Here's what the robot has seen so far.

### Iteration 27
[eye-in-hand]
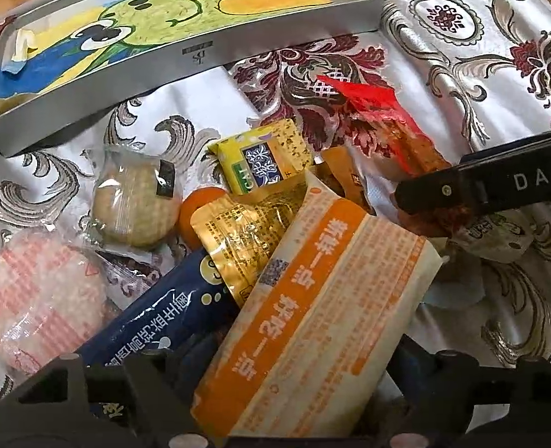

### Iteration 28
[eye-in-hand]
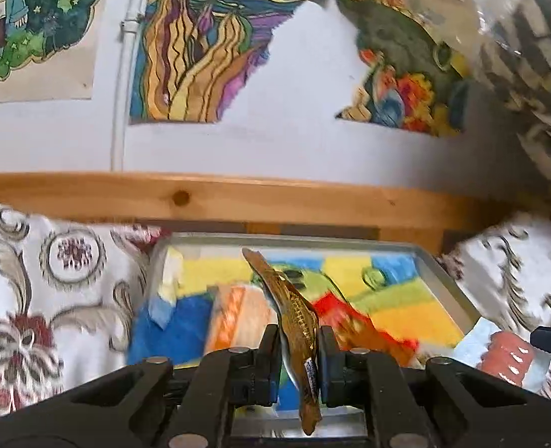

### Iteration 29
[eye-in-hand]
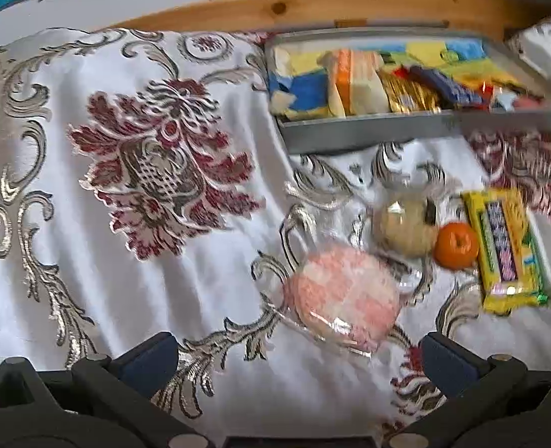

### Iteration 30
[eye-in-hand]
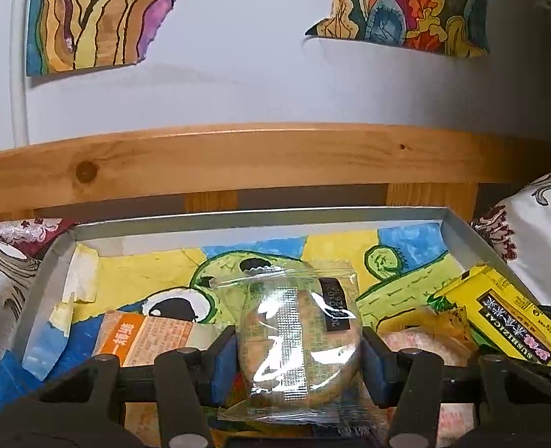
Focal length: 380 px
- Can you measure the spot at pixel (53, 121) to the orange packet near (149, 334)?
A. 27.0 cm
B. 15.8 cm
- A
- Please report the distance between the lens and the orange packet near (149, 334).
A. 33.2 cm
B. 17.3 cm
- B
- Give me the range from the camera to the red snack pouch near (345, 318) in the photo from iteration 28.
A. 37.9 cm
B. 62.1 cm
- A
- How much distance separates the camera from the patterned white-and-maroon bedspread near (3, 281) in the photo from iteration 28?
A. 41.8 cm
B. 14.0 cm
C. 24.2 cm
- C
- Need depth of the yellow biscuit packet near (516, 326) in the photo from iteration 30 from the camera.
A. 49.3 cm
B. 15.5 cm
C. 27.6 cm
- B
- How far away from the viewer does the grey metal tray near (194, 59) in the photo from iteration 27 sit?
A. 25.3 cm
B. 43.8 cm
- A
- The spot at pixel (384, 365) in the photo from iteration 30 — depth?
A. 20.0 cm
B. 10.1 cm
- B
